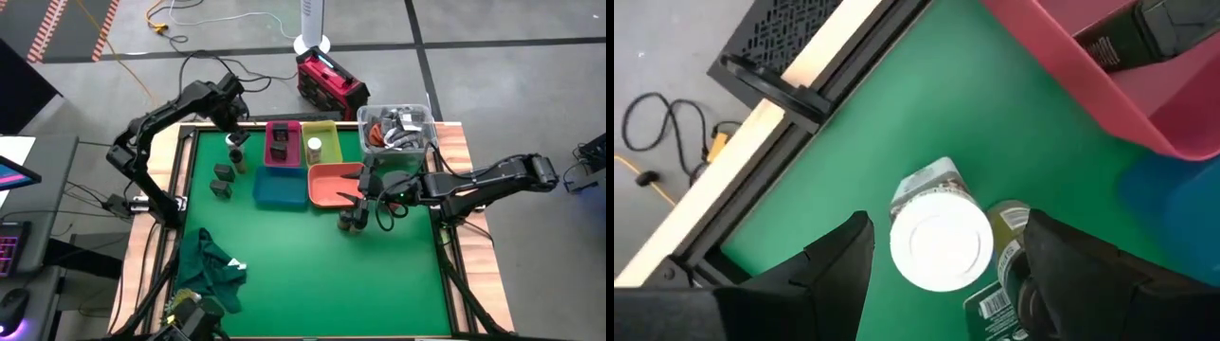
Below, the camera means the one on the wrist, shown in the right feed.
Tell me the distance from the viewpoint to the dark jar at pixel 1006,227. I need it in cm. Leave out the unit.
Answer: 19.3
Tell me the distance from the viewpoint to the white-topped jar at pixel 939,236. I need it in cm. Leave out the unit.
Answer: 14.0
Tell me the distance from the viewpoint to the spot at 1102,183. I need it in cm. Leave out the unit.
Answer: 23.8
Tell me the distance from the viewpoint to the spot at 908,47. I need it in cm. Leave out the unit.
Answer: 22.5
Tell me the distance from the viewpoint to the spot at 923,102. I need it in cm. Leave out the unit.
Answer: 23.2
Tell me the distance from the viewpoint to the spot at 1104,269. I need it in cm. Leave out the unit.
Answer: 6.5
